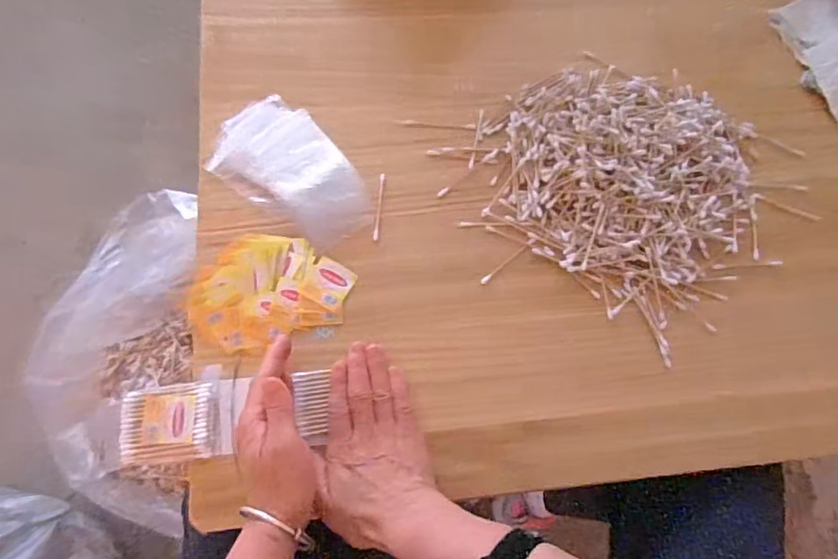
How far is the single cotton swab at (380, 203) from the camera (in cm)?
51.0
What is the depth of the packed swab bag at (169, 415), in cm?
44.1
